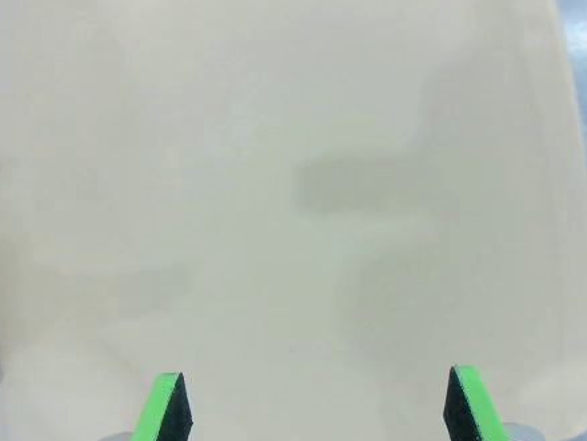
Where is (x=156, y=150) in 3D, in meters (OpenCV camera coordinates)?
(-0.084, -0.043, 0.288)

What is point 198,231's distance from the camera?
0.993 ft

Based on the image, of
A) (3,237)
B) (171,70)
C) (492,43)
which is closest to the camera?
(492,43)

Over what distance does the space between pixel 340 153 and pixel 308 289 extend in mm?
90

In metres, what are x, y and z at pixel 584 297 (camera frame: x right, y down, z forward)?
(0.199, 0.051, 0.288)

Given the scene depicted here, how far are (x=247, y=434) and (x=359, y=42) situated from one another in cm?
29.5

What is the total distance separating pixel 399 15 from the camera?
24.7 centimetres

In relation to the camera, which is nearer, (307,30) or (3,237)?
(307,30)

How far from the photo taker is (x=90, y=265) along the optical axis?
1.052 ft

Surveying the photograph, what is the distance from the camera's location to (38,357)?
1.174 ft

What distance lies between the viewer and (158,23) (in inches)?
10.32

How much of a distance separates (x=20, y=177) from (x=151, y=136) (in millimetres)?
108

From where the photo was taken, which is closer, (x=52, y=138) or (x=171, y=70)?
(x=171, y=70)

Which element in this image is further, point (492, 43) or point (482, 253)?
point (482, 253)

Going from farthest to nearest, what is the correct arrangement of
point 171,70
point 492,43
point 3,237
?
point 3,237, point 171,70, point 492,43

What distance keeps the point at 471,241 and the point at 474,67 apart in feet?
0.344

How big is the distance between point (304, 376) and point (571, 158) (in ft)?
0.755

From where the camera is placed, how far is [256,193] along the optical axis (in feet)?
0.952

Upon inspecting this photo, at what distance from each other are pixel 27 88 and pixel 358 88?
0.703 feet

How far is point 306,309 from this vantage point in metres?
0.313

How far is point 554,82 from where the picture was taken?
0.812ft

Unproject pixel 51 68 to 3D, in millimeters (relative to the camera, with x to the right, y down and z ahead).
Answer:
(-156, -99, 277)

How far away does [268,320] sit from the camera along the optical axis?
319 mm
